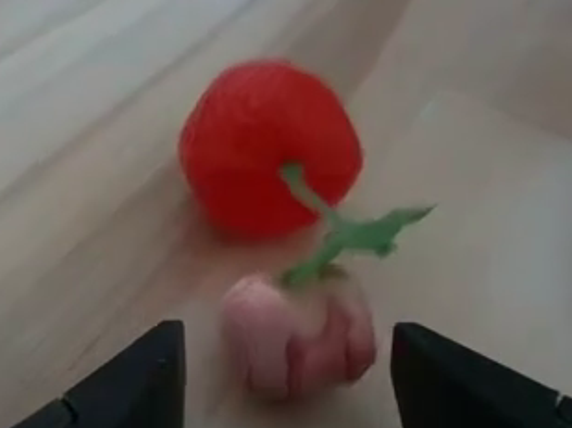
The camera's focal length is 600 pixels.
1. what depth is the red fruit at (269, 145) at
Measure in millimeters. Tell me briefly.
From the lens, the red fruit at (269, 145) is about 121 millimeters away.
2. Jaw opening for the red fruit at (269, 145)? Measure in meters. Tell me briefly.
To fit around the red fruit at (269, 145), the fingers should spread 0.037 meters.
